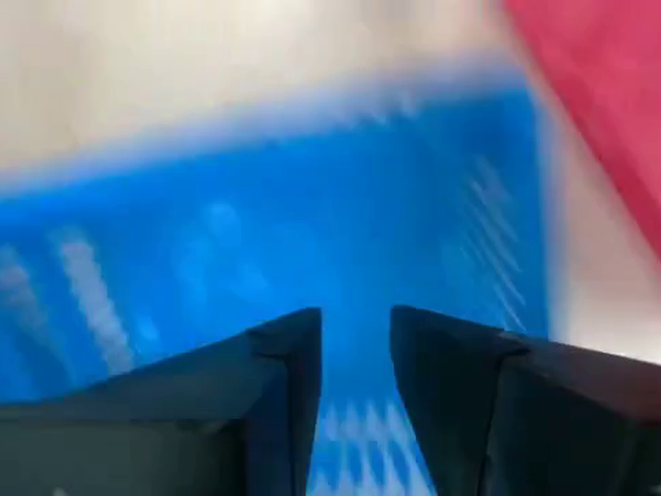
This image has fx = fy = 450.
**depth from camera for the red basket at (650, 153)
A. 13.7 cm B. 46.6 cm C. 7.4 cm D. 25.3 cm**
A. 13.7 cm

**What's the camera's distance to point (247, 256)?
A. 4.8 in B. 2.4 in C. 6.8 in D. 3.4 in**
C. 6.8 in

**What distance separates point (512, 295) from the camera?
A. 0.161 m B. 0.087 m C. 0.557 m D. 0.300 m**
A. 0.161 m

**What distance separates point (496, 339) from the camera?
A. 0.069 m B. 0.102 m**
A. 0.069 m

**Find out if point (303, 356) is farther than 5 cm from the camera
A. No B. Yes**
B. Yes

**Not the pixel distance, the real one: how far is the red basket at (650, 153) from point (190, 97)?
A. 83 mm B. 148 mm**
B. 148 mm

